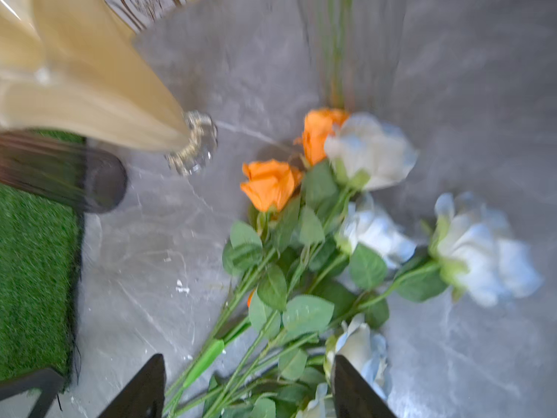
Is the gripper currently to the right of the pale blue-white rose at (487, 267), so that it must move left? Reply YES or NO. NO
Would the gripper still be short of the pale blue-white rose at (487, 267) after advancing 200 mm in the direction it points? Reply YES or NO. NO
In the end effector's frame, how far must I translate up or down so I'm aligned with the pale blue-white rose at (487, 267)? down by 28 mm
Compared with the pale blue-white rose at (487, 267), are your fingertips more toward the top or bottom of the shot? bottom
